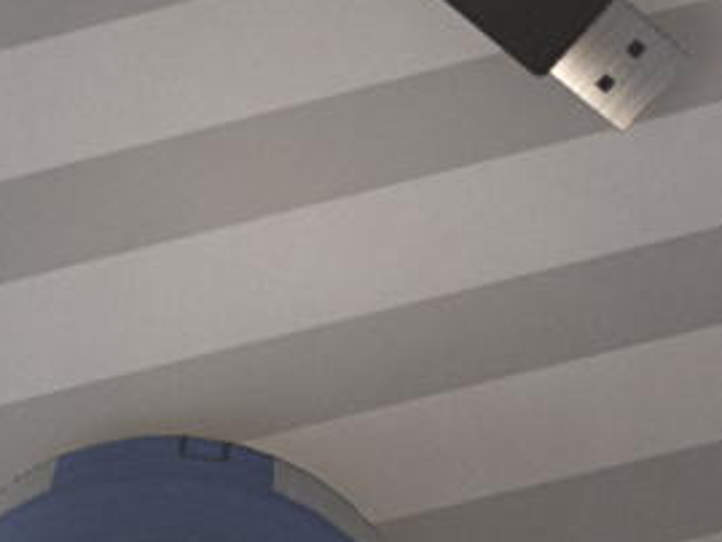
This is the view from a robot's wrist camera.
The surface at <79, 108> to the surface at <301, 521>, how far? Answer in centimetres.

About 5.6cm.

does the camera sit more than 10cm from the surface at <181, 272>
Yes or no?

Yes.

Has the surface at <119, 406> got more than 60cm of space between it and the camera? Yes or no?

No.

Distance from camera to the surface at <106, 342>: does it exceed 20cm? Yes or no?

Yes.

